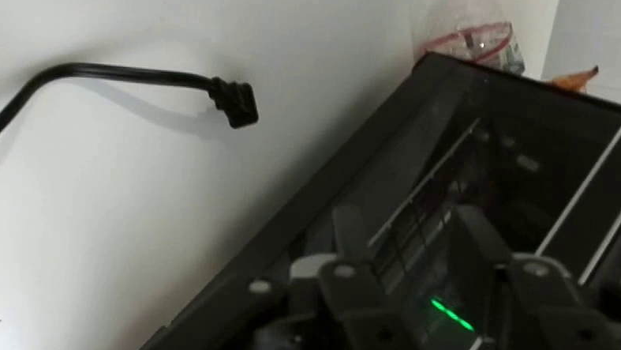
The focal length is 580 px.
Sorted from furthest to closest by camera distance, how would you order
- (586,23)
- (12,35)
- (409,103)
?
(586,23) > (409,103) > (12,35)

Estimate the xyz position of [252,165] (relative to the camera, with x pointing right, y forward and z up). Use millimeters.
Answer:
(-39, 388, 6)

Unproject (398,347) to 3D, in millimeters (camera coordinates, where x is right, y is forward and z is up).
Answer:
(14, 94, -28)

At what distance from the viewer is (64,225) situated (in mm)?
307

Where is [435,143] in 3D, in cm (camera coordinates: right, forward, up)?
(9.1, 42.2, 2.3)

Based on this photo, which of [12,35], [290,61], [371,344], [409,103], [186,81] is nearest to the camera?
[371,344]

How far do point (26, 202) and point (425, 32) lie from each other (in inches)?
12.96

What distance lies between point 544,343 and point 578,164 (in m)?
0.298

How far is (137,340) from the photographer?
1.213ft

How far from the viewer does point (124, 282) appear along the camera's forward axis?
1.137ft

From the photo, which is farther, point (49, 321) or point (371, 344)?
point (49, 321)

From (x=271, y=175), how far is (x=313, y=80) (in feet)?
0.237

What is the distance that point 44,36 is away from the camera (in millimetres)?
270

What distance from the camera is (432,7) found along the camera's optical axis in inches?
18.58

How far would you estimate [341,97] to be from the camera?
16.92 inches

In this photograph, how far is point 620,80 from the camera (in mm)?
950

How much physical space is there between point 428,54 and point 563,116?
0.129m

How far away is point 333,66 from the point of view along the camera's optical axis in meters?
0.412

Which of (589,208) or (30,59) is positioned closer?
(30,59)

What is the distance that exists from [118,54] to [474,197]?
25.2 cm

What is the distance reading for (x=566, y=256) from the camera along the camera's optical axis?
1.014 ft

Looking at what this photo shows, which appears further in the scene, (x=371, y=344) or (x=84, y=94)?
(x=84, y=94)

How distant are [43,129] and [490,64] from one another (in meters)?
0.356
